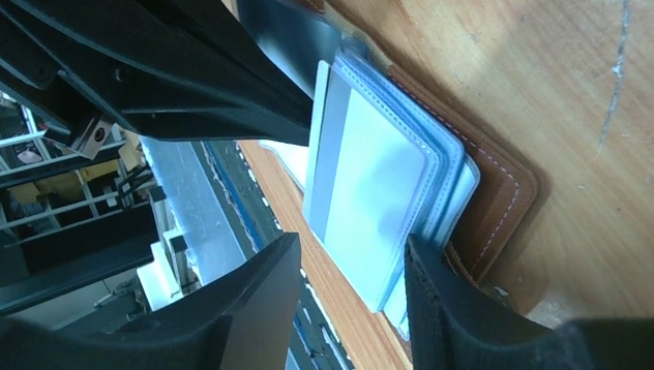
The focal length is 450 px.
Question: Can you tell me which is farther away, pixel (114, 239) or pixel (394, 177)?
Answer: pixel (114, 239)

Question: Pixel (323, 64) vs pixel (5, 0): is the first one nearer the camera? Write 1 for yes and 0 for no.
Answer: 0

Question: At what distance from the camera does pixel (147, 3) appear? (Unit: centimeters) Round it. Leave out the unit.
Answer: 14

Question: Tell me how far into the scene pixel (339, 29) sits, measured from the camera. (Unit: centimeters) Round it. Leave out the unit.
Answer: 15

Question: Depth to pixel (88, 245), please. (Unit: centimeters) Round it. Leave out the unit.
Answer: 461

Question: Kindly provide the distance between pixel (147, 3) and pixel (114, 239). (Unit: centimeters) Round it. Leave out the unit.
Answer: 506

